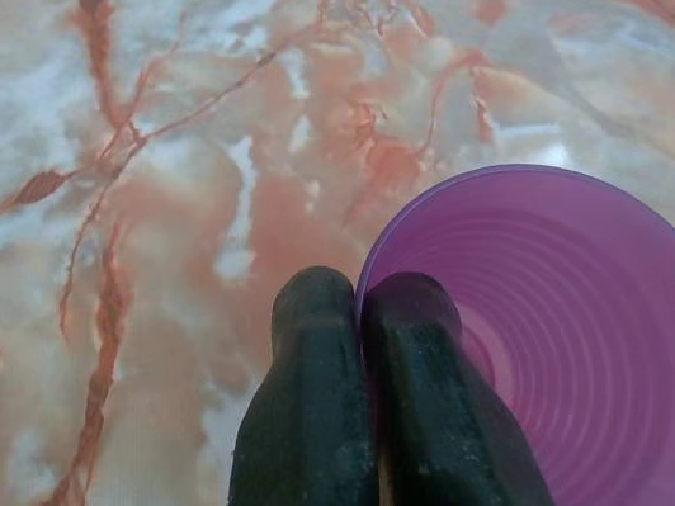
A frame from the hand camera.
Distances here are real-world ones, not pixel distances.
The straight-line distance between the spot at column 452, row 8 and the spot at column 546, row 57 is 61 mm.
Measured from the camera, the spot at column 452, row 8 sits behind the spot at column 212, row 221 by 80 mm.
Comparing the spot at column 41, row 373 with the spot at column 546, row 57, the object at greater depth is the spot at column 546, row 57.
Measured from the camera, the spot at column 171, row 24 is 286 mm away.
